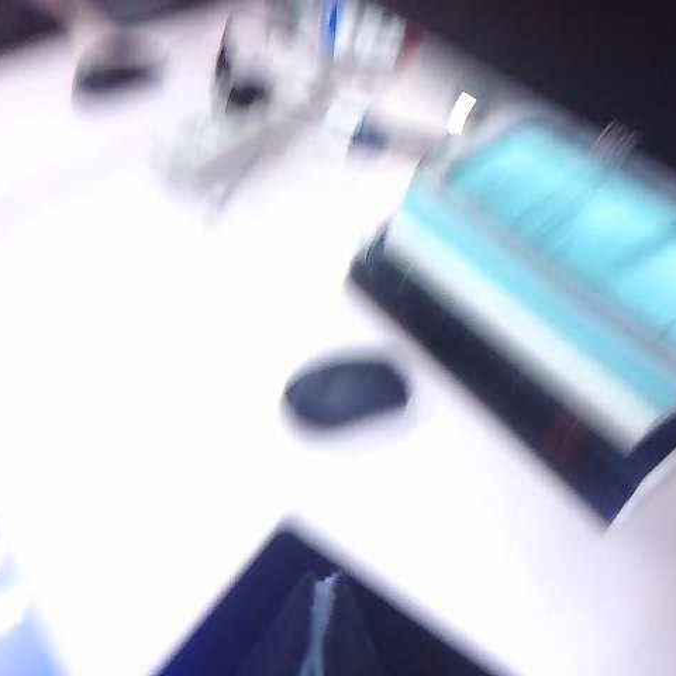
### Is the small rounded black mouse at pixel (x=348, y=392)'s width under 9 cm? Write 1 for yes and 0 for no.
1

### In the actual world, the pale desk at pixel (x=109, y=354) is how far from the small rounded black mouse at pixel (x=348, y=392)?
21.1 cm

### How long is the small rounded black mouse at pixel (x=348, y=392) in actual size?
8.5 cm

